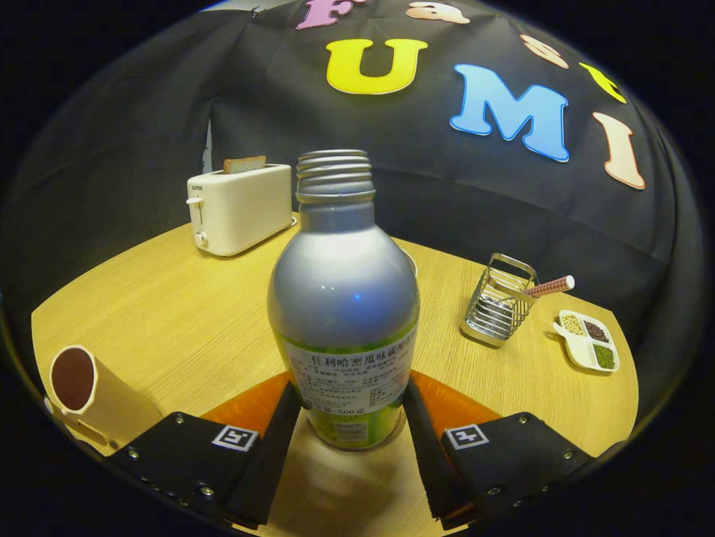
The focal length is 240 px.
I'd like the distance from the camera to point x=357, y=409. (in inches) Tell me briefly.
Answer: The picture puts point x=357, y=409 at a depth of 3.7 in.
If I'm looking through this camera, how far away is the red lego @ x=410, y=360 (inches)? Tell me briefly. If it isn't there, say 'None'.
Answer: None
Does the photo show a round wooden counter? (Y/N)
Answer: Y
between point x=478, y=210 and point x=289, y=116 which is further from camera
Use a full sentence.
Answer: Given point x=478, y=210 and point x=289, y=116, the farther one from the lens is point x=289, y=116.
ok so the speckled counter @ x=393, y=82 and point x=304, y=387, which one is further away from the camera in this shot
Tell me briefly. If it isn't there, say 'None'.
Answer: None
